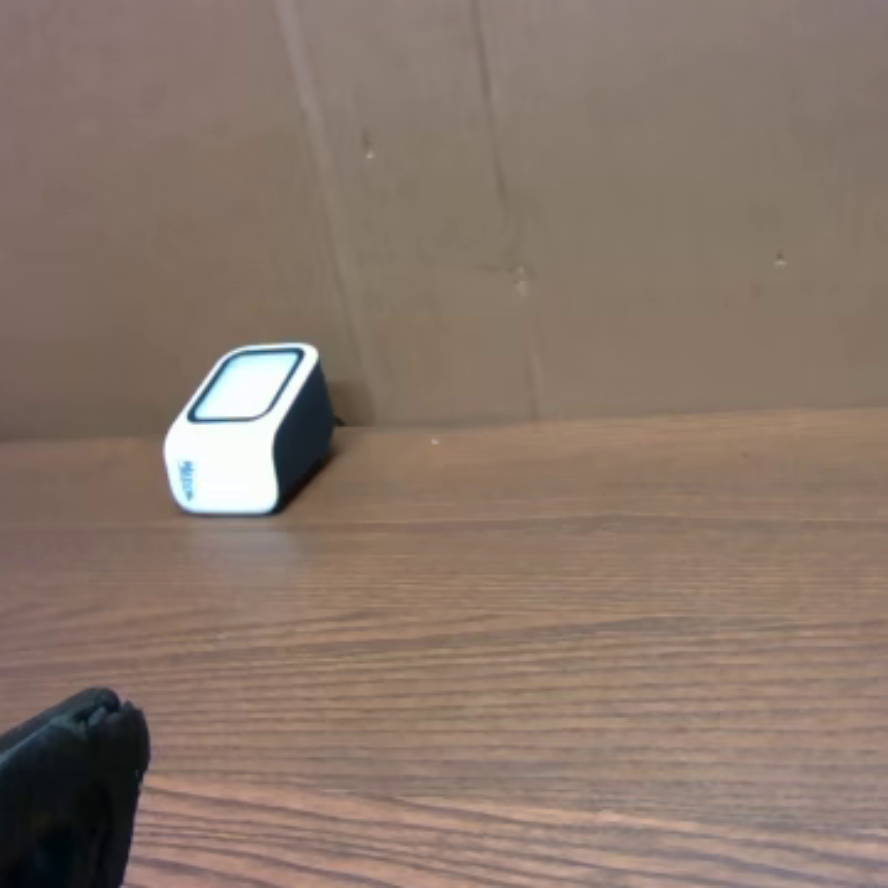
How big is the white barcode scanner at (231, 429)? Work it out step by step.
Actual size ~ 11.5 cm
Endpoints: (171, 429), (331, 429)
Size in pixels = 331 - 171 = 160 px
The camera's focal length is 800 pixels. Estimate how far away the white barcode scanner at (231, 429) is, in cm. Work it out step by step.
Distance = focal length * actual size / size in pixels = 800 * 11.5 / 160 = 57.5 cm
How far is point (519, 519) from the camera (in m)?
0.520
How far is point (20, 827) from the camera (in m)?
0.074
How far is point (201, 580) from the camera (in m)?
0.502
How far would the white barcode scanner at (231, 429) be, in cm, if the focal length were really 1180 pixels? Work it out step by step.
Distance = focal length * actual size / size in pixels = 1180 * 11.5 / 160 = 84.8 cm
